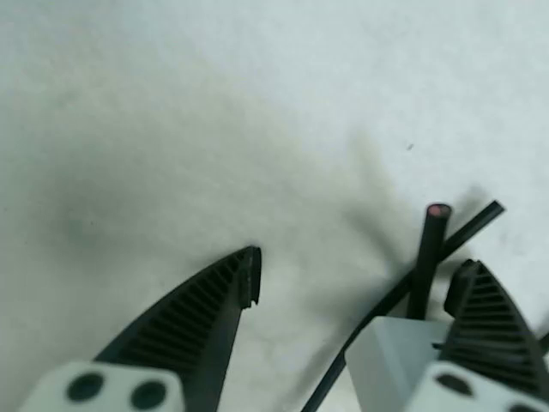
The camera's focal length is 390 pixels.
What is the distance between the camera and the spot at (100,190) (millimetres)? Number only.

121

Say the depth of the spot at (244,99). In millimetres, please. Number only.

109

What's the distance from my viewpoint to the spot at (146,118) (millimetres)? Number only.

111

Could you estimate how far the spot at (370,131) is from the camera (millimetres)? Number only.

113

